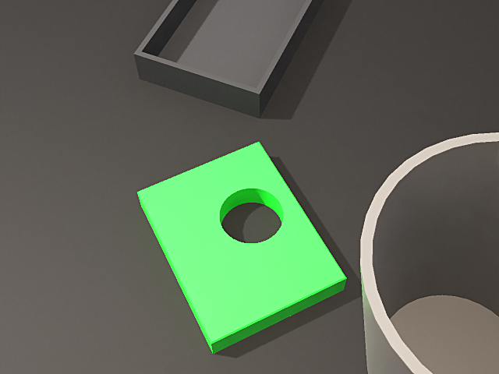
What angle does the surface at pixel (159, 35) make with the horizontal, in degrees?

89 deg

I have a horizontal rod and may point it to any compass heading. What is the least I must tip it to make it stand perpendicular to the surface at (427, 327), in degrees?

90 deg

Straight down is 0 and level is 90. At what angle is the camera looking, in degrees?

33 deg

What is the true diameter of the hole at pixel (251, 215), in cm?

2.5 centimetres

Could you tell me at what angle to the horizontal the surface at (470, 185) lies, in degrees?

81 deg

